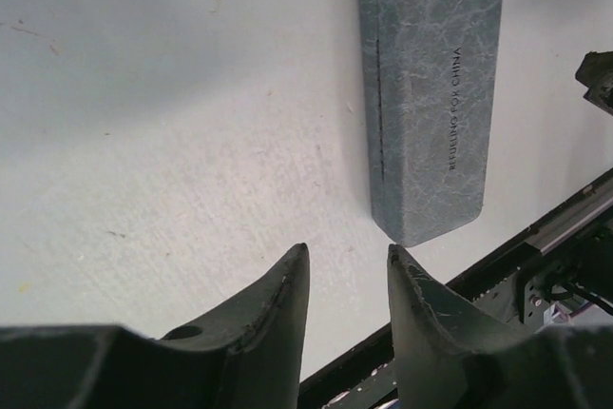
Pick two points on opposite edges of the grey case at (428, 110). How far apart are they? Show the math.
Real size ≈ 7.1 cm
Edge pixels: (366, 110), (490, 110)
Apparent size = 490 − 366 = 124 px
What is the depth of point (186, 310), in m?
0.224
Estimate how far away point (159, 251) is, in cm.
20.2
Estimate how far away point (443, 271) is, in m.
0.330
